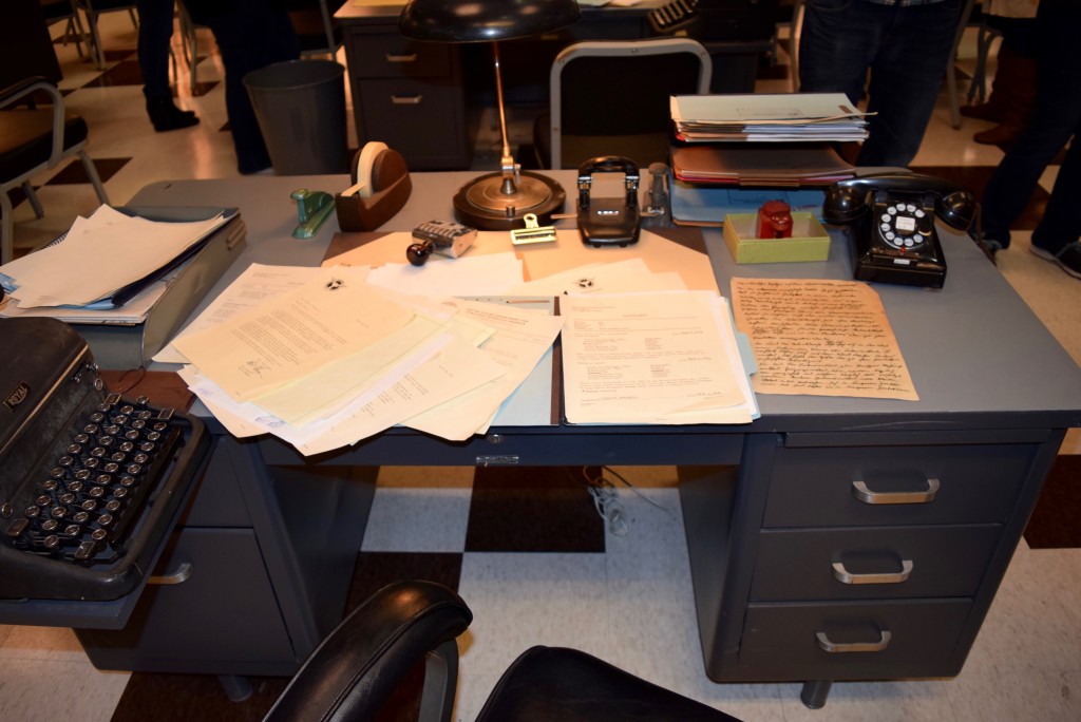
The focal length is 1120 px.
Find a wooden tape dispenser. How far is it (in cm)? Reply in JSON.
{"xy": [373, 188], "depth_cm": 179.6}
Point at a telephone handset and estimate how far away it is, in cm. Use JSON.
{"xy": [898, 224], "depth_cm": 163.1}
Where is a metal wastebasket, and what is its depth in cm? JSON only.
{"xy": [301, 115], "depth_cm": 310.3}
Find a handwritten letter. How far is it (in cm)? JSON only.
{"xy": [820, 340], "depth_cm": 150.2}
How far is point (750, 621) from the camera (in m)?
1.659
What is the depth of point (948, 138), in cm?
357.3
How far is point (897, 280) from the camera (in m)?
1.615
